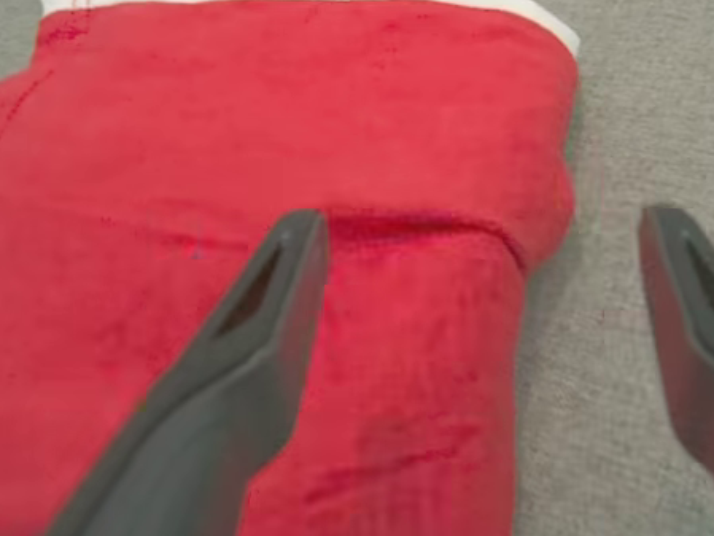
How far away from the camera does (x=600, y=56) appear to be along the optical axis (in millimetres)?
227

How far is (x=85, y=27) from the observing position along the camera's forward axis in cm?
22.7

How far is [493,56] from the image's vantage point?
0.187m

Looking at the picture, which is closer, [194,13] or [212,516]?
[212,516]

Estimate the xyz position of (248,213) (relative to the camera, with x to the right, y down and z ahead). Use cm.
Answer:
(-2.2, -1.1, 16.6)

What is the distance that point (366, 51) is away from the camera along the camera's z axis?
192mm

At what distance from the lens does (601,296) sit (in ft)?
0.570

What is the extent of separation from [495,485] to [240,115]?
10.1 cm

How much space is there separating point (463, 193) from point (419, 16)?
0.210 ft

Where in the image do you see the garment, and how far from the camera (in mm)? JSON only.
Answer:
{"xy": [199, 236], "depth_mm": 167}

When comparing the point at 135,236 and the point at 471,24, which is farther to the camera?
the point at 471,24

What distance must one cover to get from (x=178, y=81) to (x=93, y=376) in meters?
0.078

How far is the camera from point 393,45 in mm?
192

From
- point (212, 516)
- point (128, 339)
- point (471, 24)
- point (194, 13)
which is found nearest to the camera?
point (212, 516)

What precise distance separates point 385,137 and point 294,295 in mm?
87

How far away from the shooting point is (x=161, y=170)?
0.182 meters

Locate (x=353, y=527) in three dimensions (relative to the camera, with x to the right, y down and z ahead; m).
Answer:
(0.000, 0.041, 0.132)

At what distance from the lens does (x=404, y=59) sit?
0.189m
